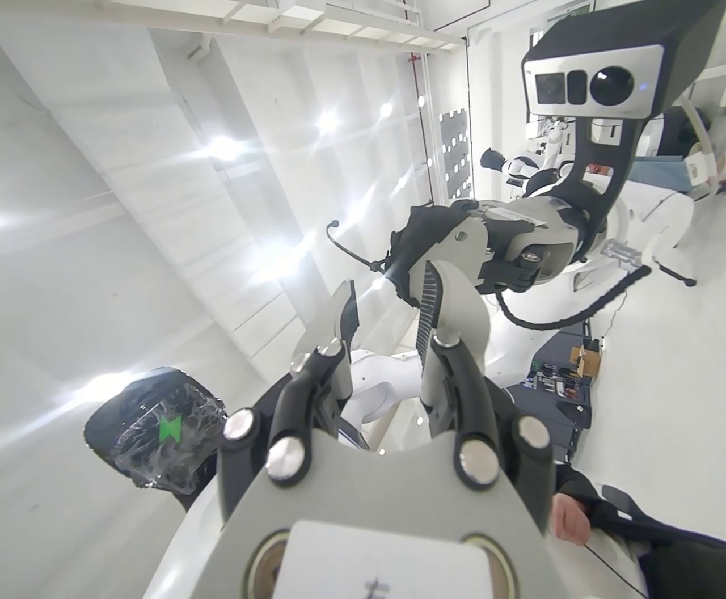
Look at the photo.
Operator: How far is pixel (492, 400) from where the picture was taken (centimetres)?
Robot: 7.5 centimetres
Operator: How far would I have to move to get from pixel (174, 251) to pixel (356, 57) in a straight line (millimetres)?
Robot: 4459 millimetres
